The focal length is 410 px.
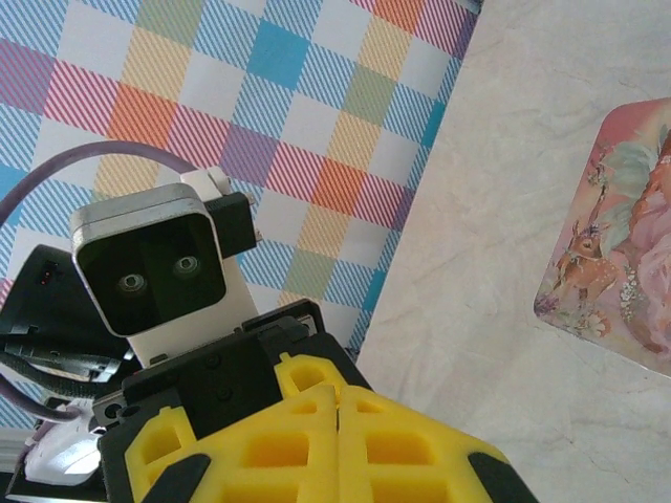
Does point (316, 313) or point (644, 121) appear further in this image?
point (644, 121)

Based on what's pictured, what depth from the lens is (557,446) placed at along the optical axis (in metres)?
0.378

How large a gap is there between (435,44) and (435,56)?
2.0cm

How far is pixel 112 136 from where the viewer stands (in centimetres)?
64.4

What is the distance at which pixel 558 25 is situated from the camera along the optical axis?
51.8 cm

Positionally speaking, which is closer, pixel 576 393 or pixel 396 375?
pixel 576 393

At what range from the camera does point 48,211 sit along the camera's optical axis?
0.637 meters

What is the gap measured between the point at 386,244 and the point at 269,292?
0.249m

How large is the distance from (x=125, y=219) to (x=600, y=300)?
305 millimetres

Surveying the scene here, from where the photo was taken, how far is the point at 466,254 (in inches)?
22.43

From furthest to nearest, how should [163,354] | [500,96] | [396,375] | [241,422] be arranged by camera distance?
[396,375]
[500,96]
[163,354]
[241,422]

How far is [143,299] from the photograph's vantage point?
140mm

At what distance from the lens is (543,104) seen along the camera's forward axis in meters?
0.505

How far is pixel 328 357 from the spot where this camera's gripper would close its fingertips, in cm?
5.5

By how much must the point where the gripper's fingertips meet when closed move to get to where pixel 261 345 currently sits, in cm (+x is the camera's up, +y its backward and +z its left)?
(0.0, -6.5, 2.8)

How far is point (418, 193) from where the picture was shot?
0.731 meters

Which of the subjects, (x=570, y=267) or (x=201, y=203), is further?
(x=570, y=267)

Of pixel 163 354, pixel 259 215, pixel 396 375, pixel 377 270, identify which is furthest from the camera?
pixel 377 270

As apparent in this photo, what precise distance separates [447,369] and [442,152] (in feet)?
1.174

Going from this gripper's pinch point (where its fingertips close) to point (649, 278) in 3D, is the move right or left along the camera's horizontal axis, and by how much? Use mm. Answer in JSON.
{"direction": "right", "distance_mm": 205}

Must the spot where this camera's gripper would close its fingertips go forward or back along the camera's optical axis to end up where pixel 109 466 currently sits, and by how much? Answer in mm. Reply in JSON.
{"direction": "forward", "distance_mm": 25}

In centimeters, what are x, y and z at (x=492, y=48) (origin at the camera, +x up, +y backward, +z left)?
(31.9, -63.8, -25.2)

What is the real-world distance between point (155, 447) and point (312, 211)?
65.8cm

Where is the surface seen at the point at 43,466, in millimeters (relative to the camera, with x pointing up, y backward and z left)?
(-194, -369, 260)

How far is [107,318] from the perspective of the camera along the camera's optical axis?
13.8 centimetres

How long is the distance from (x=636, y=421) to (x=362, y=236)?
54.4 centimetres

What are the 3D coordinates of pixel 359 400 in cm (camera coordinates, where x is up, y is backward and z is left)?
(-3.0, -8.3, -0.6)
